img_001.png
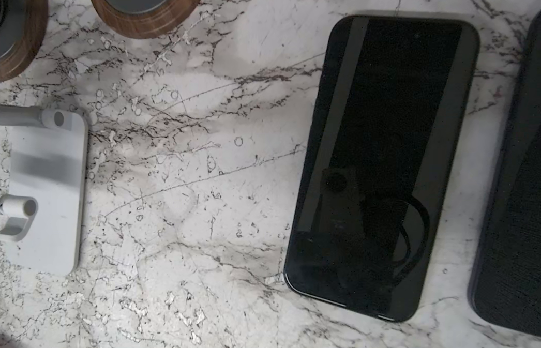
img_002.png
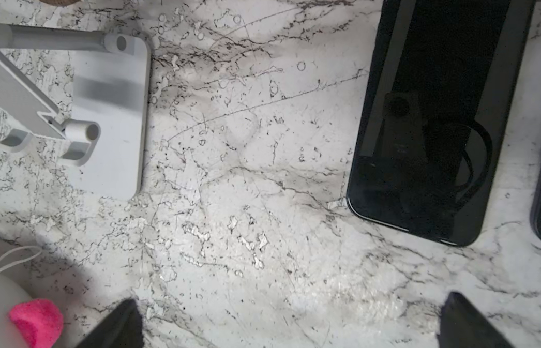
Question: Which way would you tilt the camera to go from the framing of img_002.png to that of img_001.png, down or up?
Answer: up

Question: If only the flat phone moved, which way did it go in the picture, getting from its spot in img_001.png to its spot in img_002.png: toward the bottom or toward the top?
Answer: toward the top

